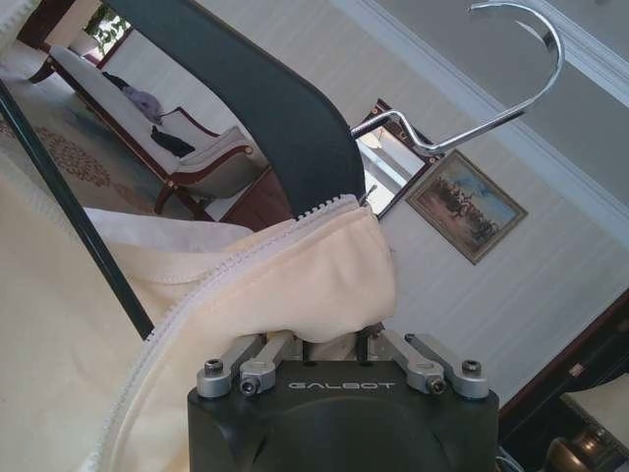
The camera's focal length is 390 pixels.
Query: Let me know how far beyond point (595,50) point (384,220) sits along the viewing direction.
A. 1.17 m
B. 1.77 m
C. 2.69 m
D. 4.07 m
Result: A
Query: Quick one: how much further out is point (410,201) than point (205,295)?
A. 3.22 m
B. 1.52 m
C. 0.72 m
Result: A
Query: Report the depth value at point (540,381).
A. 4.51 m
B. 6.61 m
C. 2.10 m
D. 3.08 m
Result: D
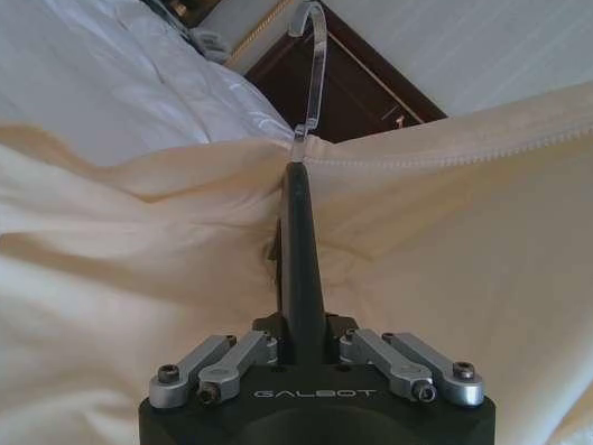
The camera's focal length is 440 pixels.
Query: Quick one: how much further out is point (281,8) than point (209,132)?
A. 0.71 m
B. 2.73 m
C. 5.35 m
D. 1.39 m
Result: D
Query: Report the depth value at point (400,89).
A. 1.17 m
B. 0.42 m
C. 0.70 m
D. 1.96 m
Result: D
